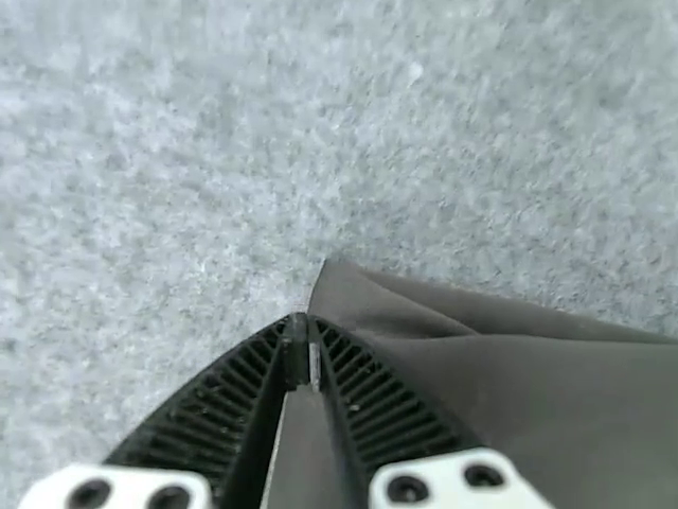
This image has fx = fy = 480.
The 3D distance between the point at (336, 250) and the point at (627, 36) comes to 0.10 m.
The straight-line distance between the point at (424, 136) and the point at (265, 413) is 0.09 m.
Measured from the camera, the point at (65, 216) is 0.13 m away.
